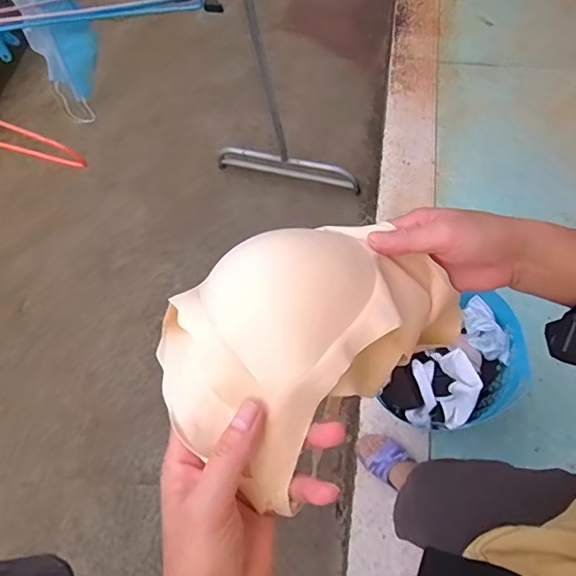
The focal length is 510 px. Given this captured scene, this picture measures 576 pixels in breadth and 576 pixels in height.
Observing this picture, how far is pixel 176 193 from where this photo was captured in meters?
1.844

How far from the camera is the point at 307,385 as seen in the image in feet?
1.017

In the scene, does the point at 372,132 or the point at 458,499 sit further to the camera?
the point at 372,132

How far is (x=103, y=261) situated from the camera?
1.760 metres

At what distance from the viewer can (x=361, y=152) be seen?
189.7 cm

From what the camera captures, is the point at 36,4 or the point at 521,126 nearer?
the point at 36,4

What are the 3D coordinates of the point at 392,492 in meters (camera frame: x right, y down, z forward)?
(0.257, 0.488, 1.281)

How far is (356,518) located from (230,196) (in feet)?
3.636

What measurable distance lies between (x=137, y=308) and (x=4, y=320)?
415 mm

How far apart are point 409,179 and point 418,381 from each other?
2.556 feet

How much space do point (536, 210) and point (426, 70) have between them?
2.381ft

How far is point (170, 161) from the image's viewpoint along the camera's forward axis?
2035 millimetres

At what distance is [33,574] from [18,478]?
2.630 ft

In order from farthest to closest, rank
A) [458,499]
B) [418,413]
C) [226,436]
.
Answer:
[418,413] > [458,499] > [226,436]

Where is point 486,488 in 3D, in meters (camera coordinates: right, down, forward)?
(0.333, 0.330, 0.866)

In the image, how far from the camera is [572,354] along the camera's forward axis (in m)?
0.373

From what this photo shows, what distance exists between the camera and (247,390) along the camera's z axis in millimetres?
313

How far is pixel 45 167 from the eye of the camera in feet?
6.516

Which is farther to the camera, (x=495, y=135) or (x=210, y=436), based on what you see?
(x=495, y=135)

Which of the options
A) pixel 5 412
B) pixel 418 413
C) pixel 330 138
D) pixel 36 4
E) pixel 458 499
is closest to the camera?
pixel 36 4

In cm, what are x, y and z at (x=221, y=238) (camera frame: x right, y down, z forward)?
(-22.4, -17.8, 177.6)

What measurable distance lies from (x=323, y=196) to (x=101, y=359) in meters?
0.903

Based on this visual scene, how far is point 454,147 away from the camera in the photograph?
5.701 ft
